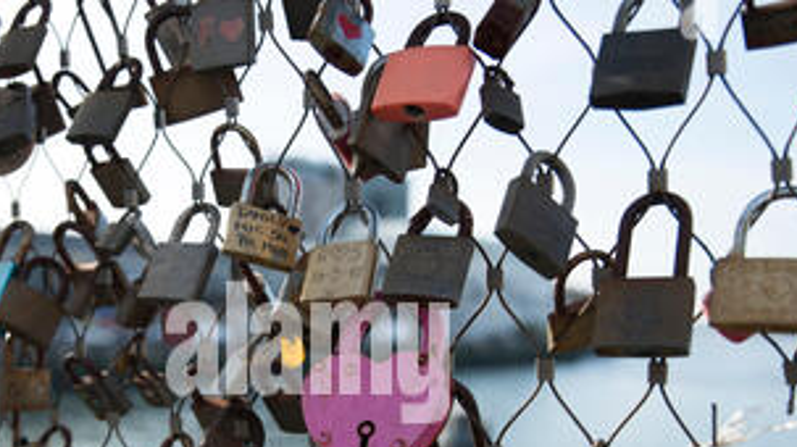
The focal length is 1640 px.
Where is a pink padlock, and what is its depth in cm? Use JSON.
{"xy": [380, 400], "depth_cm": 74.4}
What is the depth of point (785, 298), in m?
0.648
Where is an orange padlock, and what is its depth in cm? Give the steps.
Pixel: (427, 74)
Endpoints: (390, 122), (466, 19)
Apparent size = sqrt((466 - 390)^2 + (122 - 19)^2) = 128 px
Actual size ≈ 5.7 cm
Depth = focal length * actual size / apparent size = 1640 * 5.7 / 128 = 73.0 cm
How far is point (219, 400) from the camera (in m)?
0.835
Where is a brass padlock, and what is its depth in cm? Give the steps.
Pixel: (648, 298)
Endpoints: (635, 356), (669, 193)
Apparent size = sqrt((669 - 635)^2 + (356 - 193)^2) = 167 px
Actual size ≈ 6.9 cm
Depth = focal length * actual size / apparent size = 1640 * 6.9 / 167 = 67.8 cm
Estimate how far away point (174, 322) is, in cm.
85.9
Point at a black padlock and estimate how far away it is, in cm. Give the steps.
Pixel: (109, 106)
Endpoints: (77, 143), (140, 61)
Apparent size = sqrt((140 - 77)^2 + (143 - 61)^2) = 103 px
Actual size ≈ 5.5 cm
Depth = focal length * actual size / apparent size = 1640 * 5.5 / 103 = 87.6 cm
